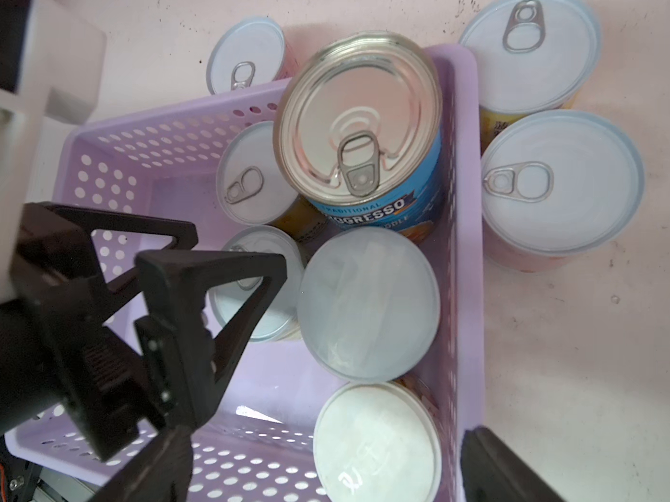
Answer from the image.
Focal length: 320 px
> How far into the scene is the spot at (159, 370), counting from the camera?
5in
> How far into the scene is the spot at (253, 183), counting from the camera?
10in
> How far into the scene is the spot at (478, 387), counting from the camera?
6in
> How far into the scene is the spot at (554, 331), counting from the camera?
8in
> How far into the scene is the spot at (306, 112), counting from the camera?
7in
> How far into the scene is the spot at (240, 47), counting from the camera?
11in
